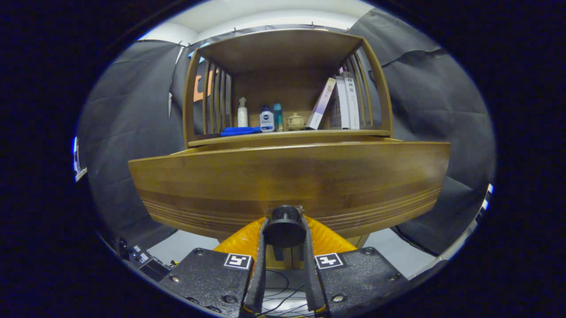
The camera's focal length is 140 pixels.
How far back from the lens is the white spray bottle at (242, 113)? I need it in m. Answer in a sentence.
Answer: The white spray bottle at (242, 113) appears at a camera distance of 0.573 metres.
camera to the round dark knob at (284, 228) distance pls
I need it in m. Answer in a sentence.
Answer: The round dark knob at (284, 228) lies at roughly 0.101 metres from the camera.
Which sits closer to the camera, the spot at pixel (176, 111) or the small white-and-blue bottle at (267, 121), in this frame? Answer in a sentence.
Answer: When the spot at pixel (176, 111) and the small white-and-blue bottle at (267, 121) are compared by distance to the camera, the closer is the small white-and-blue bottle at (267, 121).
